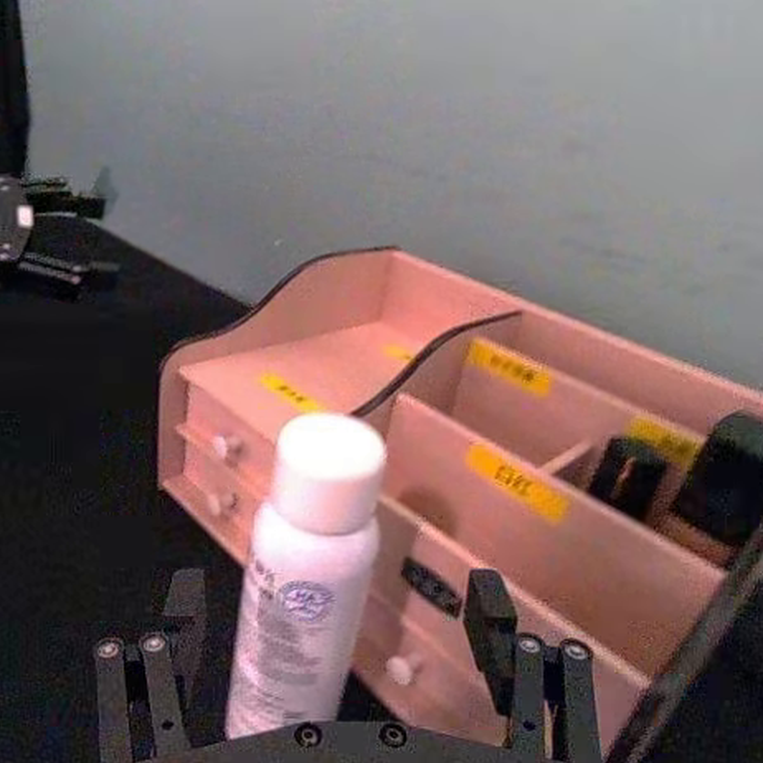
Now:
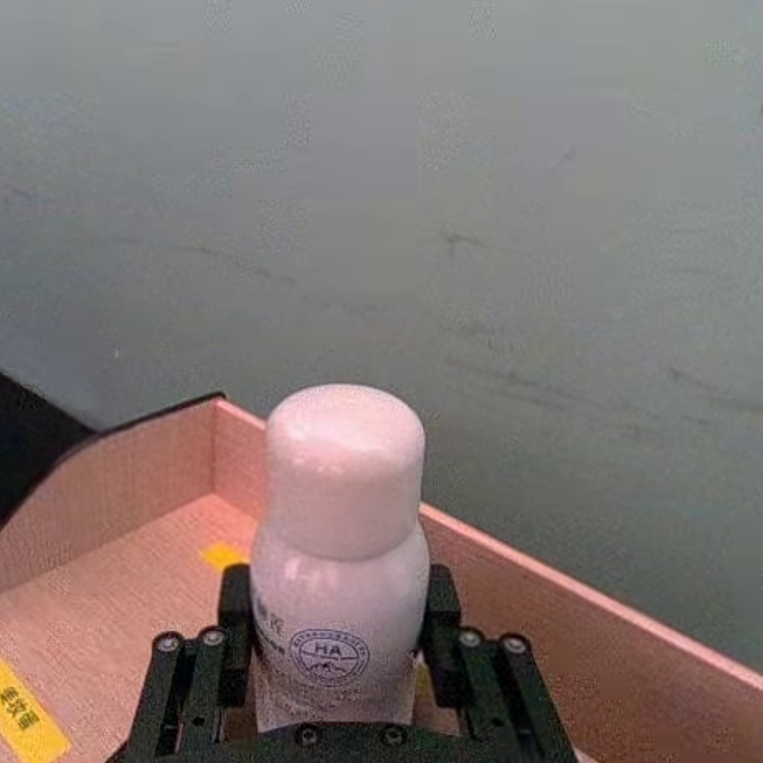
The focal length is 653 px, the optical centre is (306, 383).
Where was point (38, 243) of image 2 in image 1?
[221, 153]
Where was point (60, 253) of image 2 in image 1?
[240, 161]
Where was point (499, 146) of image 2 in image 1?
[619, 82]
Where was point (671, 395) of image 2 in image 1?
[721, 260]
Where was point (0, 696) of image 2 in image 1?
[279, 388]
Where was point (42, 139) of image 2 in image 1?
[240, 68]
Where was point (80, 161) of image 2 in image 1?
[273, 86]
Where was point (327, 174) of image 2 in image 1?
[485, 100]
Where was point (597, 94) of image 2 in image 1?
[694, 47]
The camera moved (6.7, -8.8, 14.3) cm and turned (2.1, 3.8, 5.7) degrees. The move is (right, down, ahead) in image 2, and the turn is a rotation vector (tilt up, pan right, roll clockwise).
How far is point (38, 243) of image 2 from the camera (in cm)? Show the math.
In image 1: (221, 153)
Lens distortion: small
Corrected for the turn = (221, 153) rotated by (-2.1, -3.8, -5.7) degrees = (156, 189)
Disparity in x = 156 - 38 = 118 px
Pixels from centre = 156 - 306 = -150 px
Depth = (focal length * move right - pixels from centre * move ahead) / disparity = (653 * 6.7 - (-150) * 14.3) / 118 = (4375.1 - (-2145)) / 118 = 6520.1 / 118 = 55.3 cm
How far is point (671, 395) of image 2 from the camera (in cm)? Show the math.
In image 1: (721, 260)
Lens distortion: small
Corrected for the turn = (721, 260) rotated by (-2.1, -3.8, -5.7) degrees = (648, 252)
Disparity in y = 252 - 395 = -143 px
Pixels from centre = 252 - 383 = -131 px
Depth = (focal length * move down - pixels from centre * move ahead) / disparity = (653 * (-8.8) - (-131) * 14.3) / (-143) = (-5746.4 - (-1873.3)) / (-143) = -3873.1 / (-143) = 27.1 cm
